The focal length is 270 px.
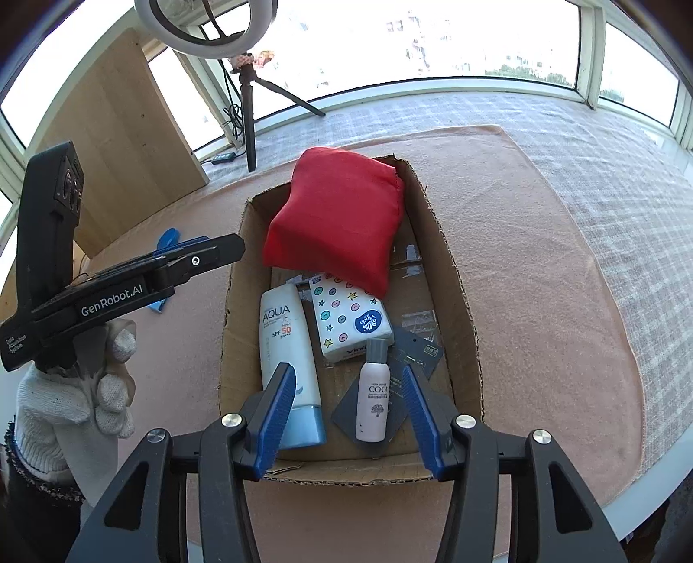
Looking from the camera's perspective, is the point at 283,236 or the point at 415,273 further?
the point at 415,273

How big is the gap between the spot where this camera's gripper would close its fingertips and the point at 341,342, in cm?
6.5

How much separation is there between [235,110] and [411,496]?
2.029 ft

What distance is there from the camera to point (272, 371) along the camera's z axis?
0.642 ft

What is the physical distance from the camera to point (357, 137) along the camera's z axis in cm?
37.5

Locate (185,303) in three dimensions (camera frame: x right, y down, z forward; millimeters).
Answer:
(-212, 3, 305)

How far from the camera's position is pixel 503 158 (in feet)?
0.930

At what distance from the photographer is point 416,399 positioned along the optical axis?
9.0cm

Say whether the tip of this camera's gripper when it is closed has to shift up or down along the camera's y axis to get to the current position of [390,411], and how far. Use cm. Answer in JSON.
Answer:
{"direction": "down", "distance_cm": 4.5}

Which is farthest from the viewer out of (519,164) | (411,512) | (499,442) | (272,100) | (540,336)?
(272,100)

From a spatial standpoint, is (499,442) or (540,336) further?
(540,336)

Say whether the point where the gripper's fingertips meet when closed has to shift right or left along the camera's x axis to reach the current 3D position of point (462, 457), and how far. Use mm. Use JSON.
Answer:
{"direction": "right", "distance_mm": 31}

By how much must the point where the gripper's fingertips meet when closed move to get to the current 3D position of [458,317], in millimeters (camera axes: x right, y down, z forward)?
(71, -26, 37)

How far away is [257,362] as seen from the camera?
21.7cm

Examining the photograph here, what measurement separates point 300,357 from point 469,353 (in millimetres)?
120

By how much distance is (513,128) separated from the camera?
31.7 cm

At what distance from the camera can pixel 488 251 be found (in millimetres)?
232

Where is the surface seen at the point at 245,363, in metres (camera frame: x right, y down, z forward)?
(-0.082, 0.050, 0.201)

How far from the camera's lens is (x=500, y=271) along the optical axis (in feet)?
0.722

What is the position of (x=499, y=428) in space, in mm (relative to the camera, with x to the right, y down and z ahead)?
(117, 98, 166)

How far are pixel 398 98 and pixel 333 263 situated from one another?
455 mm

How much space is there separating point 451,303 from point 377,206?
3.72 inches

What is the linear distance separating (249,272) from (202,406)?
0.489 feet

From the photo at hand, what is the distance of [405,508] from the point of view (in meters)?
0.157

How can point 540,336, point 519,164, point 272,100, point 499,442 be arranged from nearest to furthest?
1. point 499,442
2. point 540,336
3. point 519,164
4. point 272,100

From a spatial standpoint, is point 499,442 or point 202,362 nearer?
point 499,442

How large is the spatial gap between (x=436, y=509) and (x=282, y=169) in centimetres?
46.4
